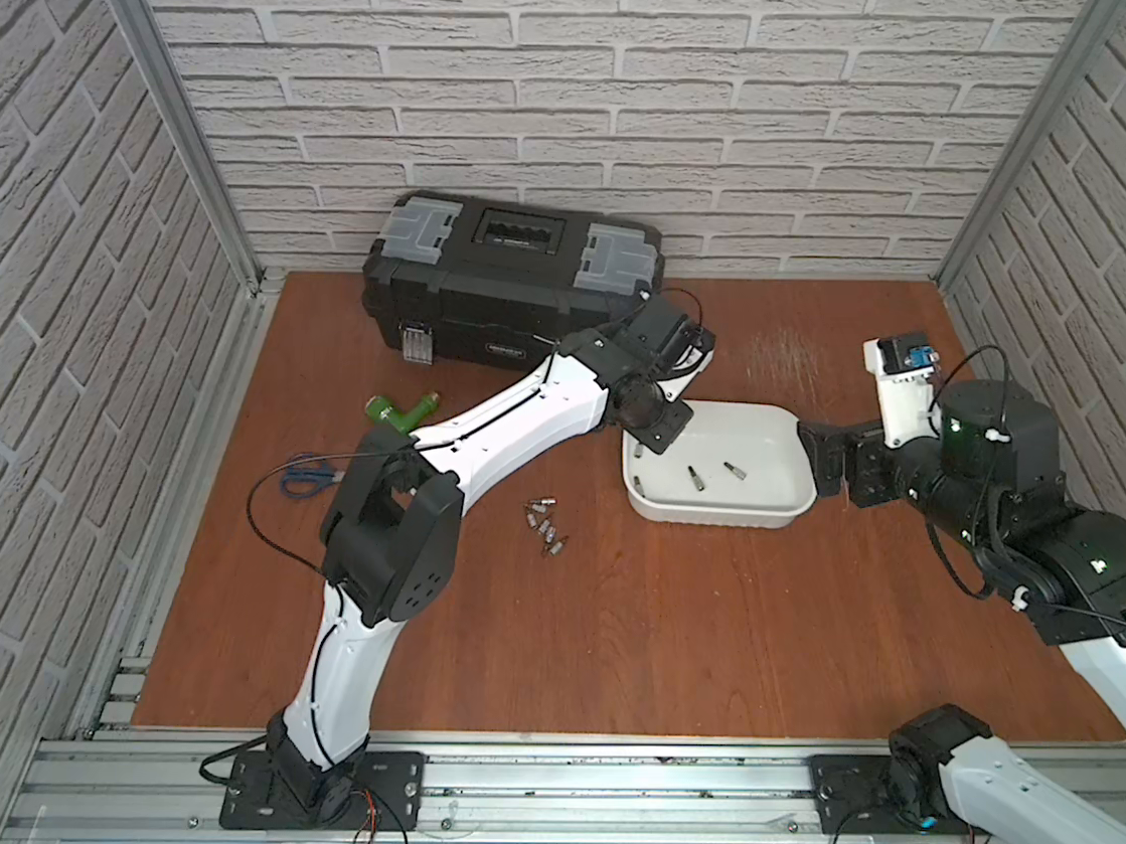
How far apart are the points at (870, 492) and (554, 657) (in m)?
0.424
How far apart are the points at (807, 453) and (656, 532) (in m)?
0.317
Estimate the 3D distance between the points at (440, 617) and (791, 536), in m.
0.453
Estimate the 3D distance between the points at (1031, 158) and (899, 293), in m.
0.274
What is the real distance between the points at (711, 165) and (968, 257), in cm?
46.4
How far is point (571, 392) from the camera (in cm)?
62.2
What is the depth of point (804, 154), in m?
1.085
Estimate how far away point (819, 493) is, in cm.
63.8
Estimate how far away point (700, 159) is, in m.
1.092
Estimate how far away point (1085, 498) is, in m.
0.937
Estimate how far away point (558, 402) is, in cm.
61.3
